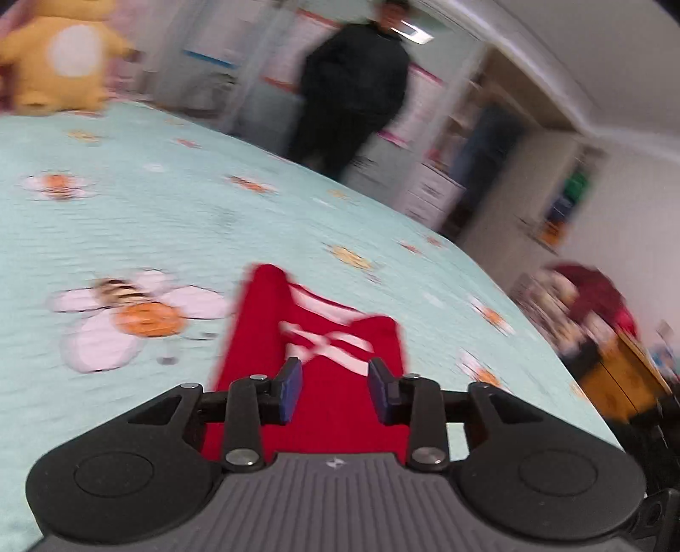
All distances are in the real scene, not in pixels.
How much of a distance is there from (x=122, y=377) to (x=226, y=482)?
0.208m

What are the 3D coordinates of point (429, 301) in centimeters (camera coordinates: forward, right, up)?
(68.4, 21.1, -2.9)

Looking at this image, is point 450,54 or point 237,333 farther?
point 450,54

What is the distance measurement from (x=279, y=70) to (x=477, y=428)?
2.345 metres

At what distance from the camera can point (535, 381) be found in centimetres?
60.2

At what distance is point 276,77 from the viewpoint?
181.5 centimetres

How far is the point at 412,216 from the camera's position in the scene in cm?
236.3

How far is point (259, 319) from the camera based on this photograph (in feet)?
1.055

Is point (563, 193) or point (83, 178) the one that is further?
point (563, 193)

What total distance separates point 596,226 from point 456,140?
4.820 ft

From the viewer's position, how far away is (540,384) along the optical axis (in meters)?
0.599

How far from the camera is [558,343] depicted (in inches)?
48.74

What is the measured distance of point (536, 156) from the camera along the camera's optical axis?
8.142 ft

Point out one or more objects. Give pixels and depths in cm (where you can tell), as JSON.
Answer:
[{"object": "orange cabinet", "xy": [616, 382]}, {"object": "light blue flowered bedspread", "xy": [170, 221], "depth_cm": 42.4}]

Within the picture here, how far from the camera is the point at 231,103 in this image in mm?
1865

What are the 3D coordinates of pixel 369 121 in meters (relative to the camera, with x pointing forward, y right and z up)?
(1.298, 0.156, 0.763)

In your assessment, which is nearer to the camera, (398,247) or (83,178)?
(83,178)

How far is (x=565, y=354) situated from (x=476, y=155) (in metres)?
3.883
